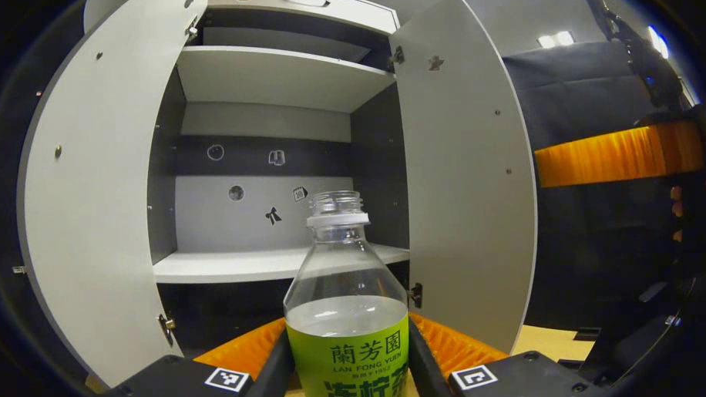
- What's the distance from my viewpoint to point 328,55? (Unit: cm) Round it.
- It's about 61 centimeters away.
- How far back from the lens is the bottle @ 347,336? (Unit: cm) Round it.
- Maybe 9 centimeters.
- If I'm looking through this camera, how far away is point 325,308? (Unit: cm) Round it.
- Point 325,308 sits about 10 centimeters away.
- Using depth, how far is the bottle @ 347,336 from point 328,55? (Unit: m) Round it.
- I get 0.76 meters.
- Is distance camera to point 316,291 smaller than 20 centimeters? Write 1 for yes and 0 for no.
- 1
